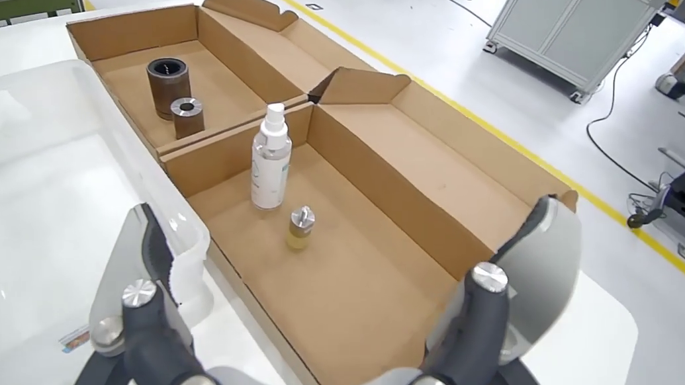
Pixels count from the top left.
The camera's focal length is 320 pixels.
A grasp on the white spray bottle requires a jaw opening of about 4 cm.
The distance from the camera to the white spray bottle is 31 cm.
